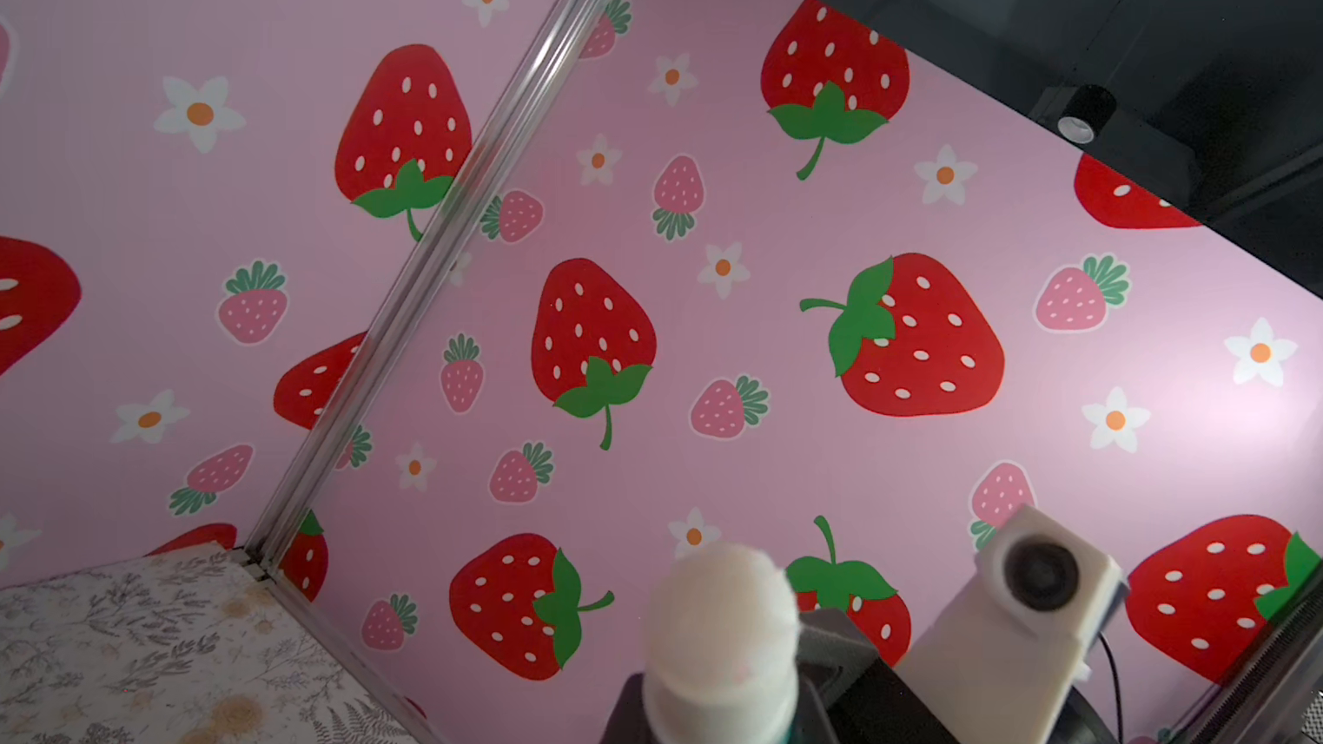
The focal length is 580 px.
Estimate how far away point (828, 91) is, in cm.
65.8
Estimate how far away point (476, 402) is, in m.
0.732
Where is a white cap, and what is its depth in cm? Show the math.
Position in the image: (722, 702)
Edges: (646, 656), (794, 658)
Size in the image = sqrt((794 - 646)**2 + (658 - 656)**2) = 148 px
Physical size ~ 1.7 cm
Distance = focal length * physical size / size in the image = 580 * 1.7 / 148 = 6.7 cm
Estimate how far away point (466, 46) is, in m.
0.651
